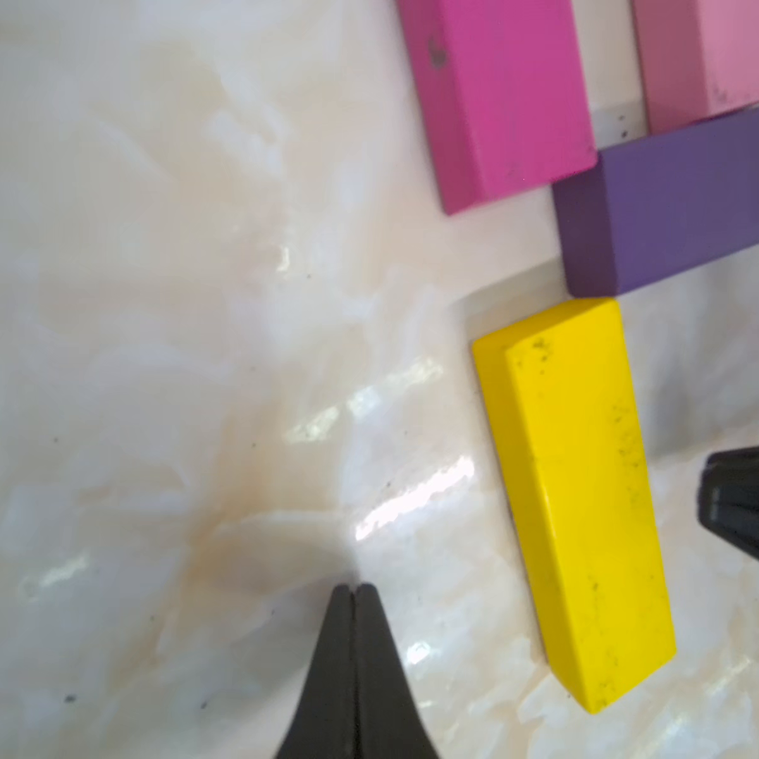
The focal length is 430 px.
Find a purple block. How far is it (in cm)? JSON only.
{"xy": [693, 193], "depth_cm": 9.5}
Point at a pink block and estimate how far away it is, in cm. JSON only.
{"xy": [495, 59], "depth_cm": 7.7}
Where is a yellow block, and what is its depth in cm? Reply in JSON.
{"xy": [554, 372], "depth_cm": 8.9}
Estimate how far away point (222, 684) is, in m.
0.092
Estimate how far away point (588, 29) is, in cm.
9.9
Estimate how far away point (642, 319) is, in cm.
11.3
